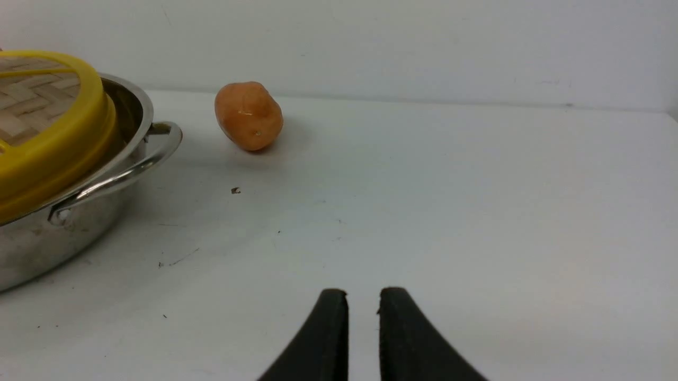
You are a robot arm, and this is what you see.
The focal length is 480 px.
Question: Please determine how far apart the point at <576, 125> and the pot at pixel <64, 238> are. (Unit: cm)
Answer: 45.5 centimetres or so.

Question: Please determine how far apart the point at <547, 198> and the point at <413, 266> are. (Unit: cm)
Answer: 14.0 centimetres or so.

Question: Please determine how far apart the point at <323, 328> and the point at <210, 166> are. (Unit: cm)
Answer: 35.1 centimetres or so.

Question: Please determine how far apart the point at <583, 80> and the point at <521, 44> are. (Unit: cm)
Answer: 7.9 centimetres or so.

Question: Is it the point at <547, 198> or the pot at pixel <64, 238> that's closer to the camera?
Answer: The pot at pixel <64, 238> sits closer.

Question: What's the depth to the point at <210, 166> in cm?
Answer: It's 41.9 centimetres away.

